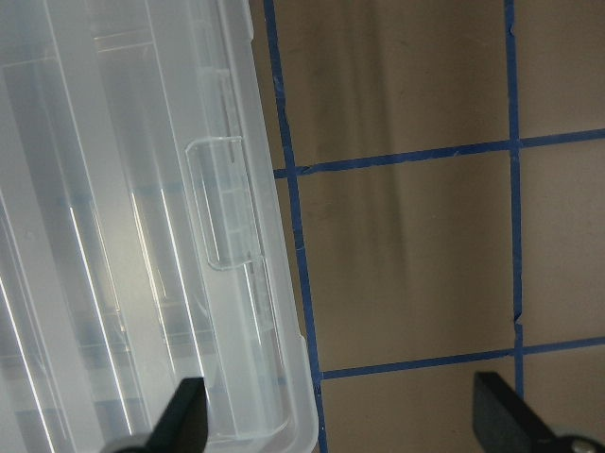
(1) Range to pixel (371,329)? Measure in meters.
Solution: Around 0.503 meters.
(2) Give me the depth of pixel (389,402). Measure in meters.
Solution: Approximately 0.523 meters.
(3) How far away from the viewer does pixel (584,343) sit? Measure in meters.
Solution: It's about 0.512 meters away.
